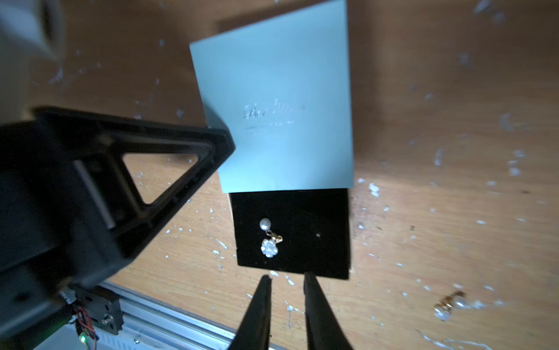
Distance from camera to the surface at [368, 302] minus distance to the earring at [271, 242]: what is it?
The front-to-back separation from the earring at [271, 242] back to the surface at [368, 302] is 3.5 centimeters.
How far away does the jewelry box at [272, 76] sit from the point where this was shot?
In this image, the depth of the jewelry box at [272, 76] is roughly 11.1 centimeters.
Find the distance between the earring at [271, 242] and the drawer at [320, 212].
Going straight from the earring at [271, 242] to the drawer at [320, 212] covers 4.3 centimeters.
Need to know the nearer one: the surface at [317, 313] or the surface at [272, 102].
When the surface at [317, 313] and the surface at [272, 102] are compared by distance to the camera, the closer is the surface at [317, 313].
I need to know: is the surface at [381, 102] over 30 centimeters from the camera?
no
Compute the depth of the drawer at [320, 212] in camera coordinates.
Relative to the camera, the drawer at [320, 212] sits at a depth of 12.8 centimeters.
